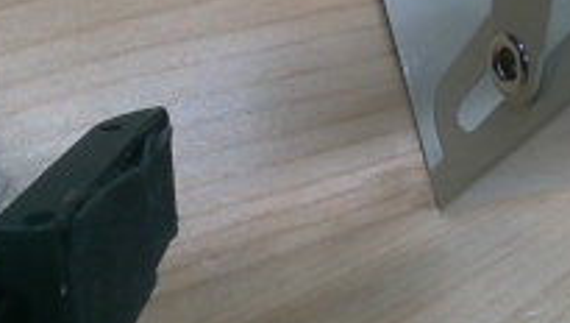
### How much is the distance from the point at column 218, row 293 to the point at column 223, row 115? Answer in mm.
~39mm

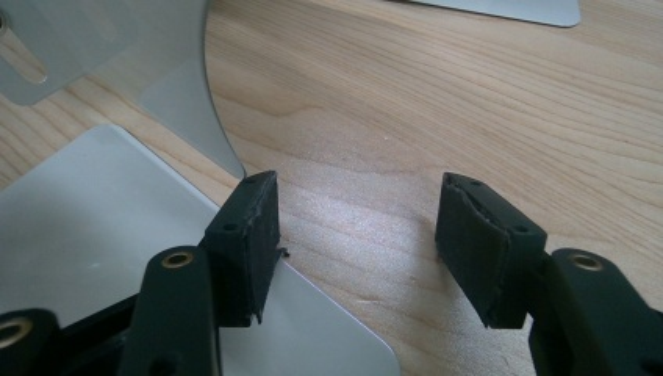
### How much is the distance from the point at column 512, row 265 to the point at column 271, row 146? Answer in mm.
~88mm

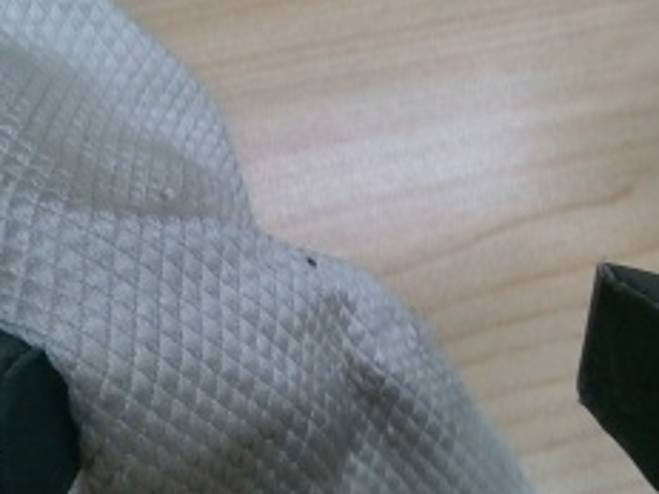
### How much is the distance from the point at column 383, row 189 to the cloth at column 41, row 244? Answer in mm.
~91mm

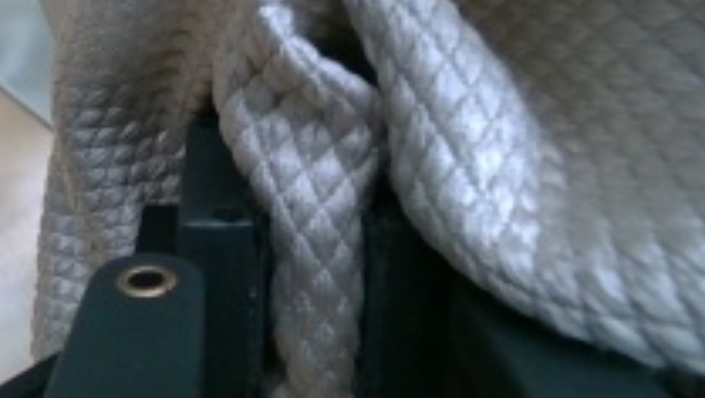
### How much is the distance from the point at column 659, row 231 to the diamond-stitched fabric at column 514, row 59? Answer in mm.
~23mm

